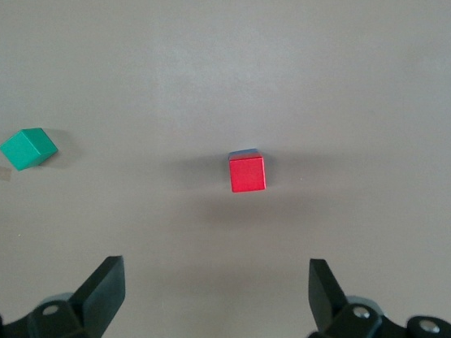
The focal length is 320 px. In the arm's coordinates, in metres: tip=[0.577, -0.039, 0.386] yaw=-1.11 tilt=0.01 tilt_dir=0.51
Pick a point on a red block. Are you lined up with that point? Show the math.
Red block: pixel (246, 163)
Going straight down, the gripper lands at: (230, 170)
Gap right in the picture ≈ 0.023 m
Gap up in the picture ≈ 0.010 m
Picture right, in the arm's axes = (cos(yaw), sin(yaw)) = (cos(-1.11), sin(-1.11)) = (0.445, -0.896)
Picture up, in the arm's axes = (-sin(yaw), cos(yaw)) = (0.896, 0.445)
Move = gap right * picture right + gap up * picture up = 0.023 * (0.445, -0.896) + 0.010 * (0.896, 0.445) = (0.019, -0.016) m
New position = tip + move = (0.577, -0.039) + (0.019, -0.016) = (0.596, -0.055) m
Length of the move = sqrt(0.019^2 + (-0.016)^2) = 0.025 m
Lined up (within 0.02 m)? 0.025 >= 0.02, so no
